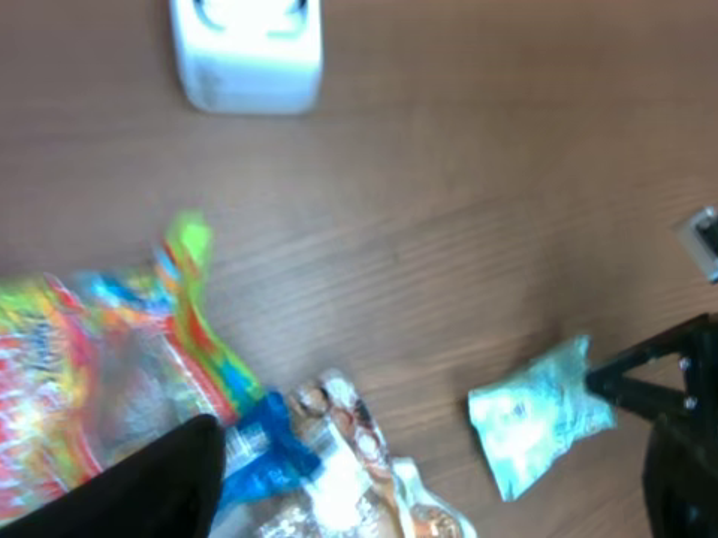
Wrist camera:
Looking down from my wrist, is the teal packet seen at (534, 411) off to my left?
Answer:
no
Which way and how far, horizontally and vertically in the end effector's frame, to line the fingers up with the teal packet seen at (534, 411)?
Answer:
The gripper should go 83 millimeters right and 192 millimeters down.
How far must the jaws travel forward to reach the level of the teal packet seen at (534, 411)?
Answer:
About 219 millimeters along the axis.
